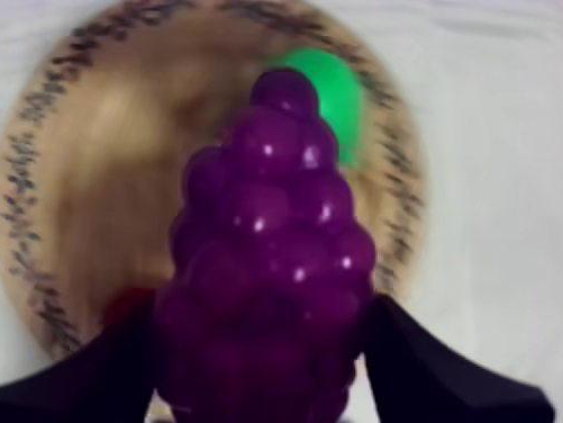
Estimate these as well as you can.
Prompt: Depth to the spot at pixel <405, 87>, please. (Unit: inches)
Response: About 12.3 in.

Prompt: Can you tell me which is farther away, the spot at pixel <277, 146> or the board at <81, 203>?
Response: The board at <81, 203>.

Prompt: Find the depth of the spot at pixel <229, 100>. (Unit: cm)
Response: About 27.6 cm.

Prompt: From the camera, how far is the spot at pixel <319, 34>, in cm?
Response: About 28.4 cm.

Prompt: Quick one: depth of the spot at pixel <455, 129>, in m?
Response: About 0.327 m.

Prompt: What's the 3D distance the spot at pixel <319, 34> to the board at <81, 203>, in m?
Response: About 0.194 m.

